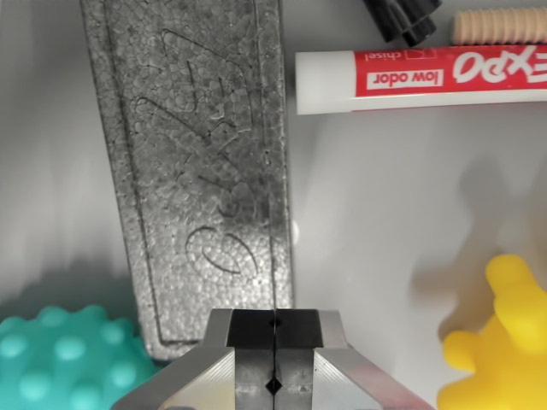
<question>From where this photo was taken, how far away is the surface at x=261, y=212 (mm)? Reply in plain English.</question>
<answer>I'd estimate 131 mm.</answer>
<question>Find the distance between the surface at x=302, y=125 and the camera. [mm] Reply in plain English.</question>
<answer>The depth is 148 mm.</answer>
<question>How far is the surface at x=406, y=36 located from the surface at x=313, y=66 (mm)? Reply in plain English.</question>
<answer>Somewhere around 30 mm.</answer>
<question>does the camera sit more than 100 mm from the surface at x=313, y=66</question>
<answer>Yes</answer>
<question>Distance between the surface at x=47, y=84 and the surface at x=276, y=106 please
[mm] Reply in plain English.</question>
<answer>About 78 mm.</answer>
